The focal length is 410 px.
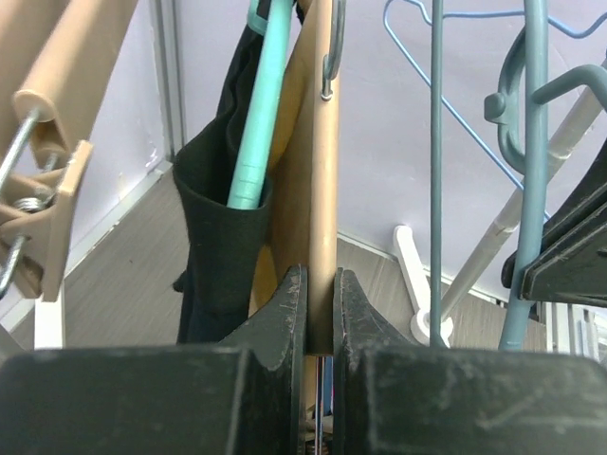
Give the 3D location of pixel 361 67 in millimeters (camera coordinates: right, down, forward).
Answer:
(79, -215, 548)

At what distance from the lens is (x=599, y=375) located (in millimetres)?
33

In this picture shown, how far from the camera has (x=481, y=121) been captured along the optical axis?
0.541 metres

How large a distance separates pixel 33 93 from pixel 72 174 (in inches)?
1.03

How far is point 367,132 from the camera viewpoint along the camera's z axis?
2.000 ft

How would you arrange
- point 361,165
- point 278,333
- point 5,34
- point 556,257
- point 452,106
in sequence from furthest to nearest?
point 361,165
point 452,106
point 556,257
point 5,34
point 278,333

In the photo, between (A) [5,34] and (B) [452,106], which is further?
(B) [452,106]

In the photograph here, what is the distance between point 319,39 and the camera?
0.477 feet

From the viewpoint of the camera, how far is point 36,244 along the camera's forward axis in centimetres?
11.0

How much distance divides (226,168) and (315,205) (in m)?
0.081

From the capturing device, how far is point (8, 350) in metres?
0.373

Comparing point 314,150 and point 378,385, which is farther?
point 314,150

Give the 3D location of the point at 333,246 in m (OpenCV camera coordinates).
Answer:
(0.010, 0.006, 0.134)

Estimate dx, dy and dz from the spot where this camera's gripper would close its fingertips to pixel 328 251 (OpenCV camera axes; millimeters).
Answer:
(3, -11, -17)

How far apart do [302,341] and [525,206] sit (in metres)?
0.124

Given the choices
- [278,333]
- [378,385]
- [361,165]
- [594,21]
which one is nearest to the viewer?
[378,385]

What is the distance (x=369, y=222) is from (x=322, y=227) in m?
0.605

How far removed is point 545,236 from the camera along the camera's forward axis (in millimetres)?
171

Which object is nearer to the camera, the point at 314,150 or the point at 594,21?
the point at 314,150

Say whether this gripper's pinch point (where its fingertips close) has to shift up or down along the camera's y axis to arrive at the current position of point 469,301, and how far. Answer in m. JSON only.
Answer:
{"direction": "down", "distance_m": 0.105}

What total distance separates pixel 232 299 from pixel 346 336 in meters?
0.104

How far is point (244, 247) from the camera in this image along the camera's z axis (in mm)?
166

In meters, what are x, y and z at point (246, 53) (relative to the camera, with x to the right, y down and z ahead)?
(-0.027, -0.082, 0.195)

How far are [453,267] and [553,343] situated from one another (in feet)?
0.652

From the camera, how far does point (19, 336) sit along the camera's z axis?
0.521 m

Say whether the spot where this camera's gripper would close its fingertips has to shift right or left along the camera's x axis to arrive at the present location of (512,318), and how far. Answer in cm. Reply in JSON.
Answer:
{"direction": "right", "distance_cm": 8.5}

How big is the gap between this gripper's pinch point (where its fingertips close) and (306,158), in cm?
4.6
